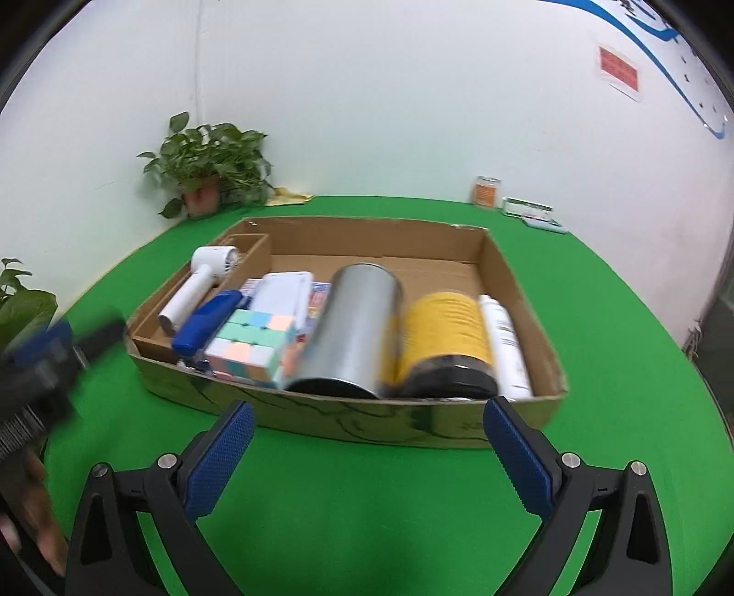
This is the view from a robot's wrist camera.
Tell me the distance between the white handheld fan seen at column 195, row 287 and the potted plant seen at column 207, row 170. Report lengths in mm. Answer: 652 millimeters
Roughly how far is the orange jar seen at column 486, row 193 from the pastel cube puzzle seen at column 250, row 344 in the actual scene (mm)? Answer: 897 millimeters
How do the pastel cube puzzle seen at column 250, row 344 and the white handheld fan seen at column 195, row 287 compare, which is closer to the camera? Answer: the pastel cube puzzle
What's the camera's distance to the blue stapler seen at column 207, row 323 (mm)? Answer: 210 millimeters
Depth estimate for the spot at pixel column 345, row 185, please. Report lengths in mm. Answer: 888 millimeters
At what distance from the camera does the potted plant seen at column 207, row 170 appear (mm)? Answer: 678 millimeters
